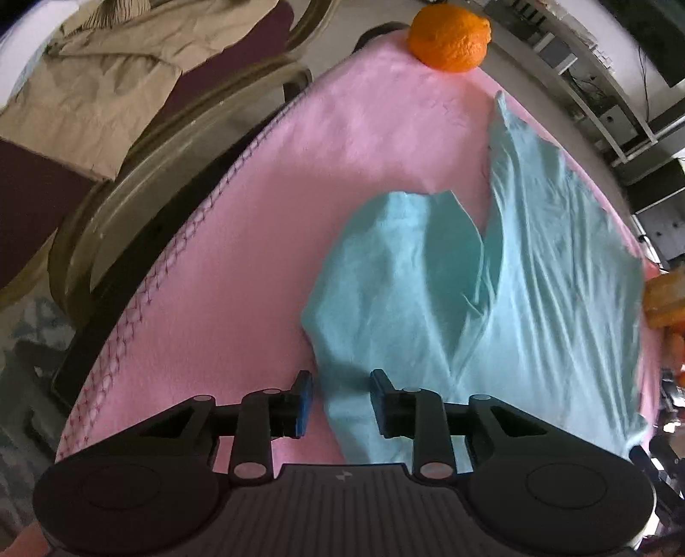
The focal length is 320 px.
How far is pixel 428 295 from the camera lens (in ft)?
0.64

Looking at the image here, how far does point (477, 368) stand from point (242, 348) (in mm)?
150

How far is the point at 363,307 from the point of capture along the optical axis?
0.18 metres

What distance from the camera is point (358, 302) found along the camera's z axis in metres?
0.17

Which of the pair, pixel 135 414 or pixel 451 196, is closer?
pixel 135 414

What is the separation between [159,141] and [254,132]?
0.08 meters

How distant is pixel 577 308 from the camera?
0.27 meters

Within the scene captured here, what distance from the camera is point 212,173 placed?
183 mm

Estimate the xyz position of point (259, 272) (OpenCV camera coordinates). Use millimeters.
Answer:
(-47, -16, 172)

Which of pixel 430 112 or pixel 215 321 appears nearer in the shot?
pixel 215 321

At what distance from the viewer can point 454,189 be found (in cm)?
24.5

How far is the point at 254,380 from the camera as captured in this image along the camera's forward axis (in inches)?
6.14

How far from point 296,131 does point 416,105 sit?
5.43 inches

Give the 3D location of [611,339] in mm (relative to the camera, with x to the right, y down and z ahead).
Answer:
(328, 46, 289)

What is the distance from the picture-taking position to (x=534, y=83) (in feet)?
4.64

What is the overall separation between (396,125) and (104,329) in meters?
0.27

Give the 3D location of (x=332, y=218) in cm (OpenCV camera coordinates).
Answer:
(-0.8, -5.3, 19.7)

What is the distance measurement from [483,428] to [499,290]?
16.4 cm

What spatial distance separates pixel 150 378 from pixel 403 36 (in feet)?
1.51

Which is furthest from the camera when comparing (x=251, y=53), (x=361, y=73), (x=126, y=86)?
(x=361, y=73)

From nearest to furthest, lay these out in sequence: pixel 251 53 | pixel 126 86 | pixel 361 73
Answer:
pixel 126 86, pixel 251 53, pixel 361 73

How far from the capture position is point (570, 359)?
0.24 meters
